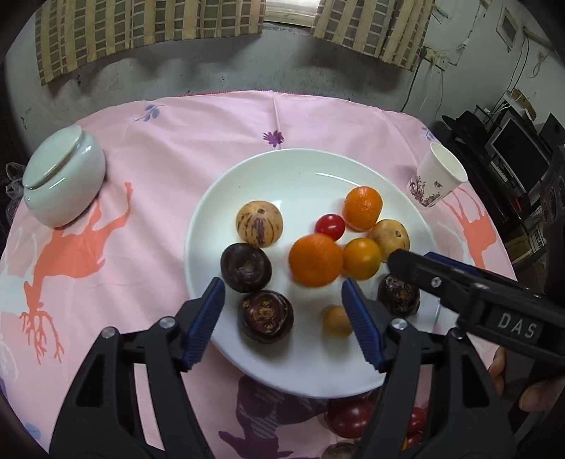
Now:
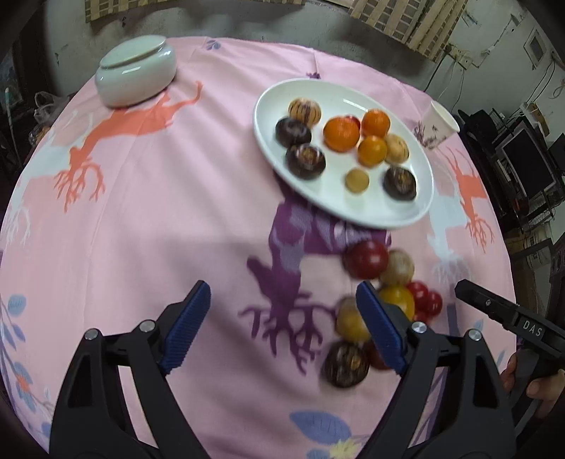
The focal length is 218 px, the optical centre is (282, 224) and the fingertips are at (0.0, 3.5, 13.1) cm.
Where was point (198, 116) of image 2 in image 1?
[129, 249]
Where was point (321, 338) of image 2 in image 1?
out of view
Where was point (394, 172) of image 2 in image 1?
[390, 286]
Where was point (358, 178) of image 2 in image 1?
[340, 326]
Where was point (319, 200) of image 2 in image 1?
[288, 385]
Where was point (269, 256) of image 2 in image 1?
[240, 429]
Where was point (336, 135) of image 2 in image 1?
[306, 268]
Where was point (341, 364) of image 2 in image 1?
out of view
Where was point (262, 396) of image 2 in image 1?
out of view
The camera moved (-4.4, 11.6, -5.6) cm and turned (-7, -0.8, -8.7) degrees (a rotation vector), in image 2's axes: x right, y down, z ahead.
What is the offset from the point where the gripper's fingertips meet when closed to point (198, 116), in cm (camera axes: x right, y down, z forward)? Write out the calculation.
Same point in image 1: (129, 249)
Lens distortion: too large to triangulate
Estimated depth ~ 23.8 cm
Right of the camera ~ -10.7 cm
Down from the camera ~ -13.8 cm
Offset = (right, down, depth) - fingertips = (-10.7, -13.8, 23.8) - (0.0, 3.5, 13.1) = (-10.7, -17.3, 10.7) cm
Would closing now pinch that exact spot? no
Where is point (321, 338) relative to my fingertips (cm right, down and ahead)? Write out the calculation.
Same point in image 1: out of view, so can't triangulate
Estimated depth ~ 17.0 cm
Right of the camera ~ 3.5 cm
Down from the camera ~ 9.9 cm
Offset = (right, down, depth) - fingertips = (3.5, 9.9, 17.0) - (0.0, 3.5, 13.1) = (3.5, 6.4, 3.9) cm
Would closing now pinch that exact spot? no
